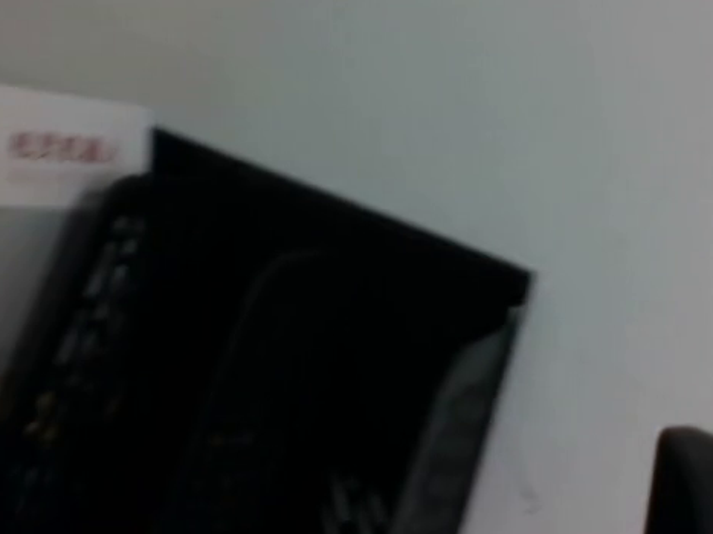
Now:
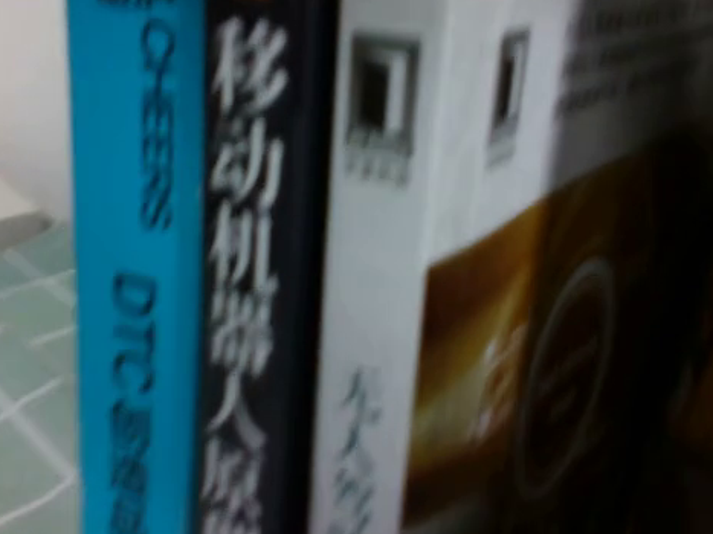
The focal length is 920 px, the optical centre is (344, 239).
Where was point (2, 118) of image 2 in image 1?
out of view
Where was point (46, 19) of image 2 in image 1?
out of view
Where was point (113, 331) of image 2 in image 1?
out of view
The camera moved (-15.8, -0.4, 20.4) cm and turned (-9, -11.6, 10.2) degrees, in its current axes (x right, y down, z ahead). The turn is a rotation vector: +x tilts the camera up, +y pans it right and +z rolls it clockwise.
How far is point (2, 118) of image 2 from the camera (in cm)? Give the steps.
In image 1: out of view, so can't triangulate
Estimated depth ≈ 64.3 cm
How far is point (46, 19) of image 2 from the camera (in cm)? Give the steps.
In image 1: out of view, so can't triangulate
Estimated depth ≈ 59.1 cm
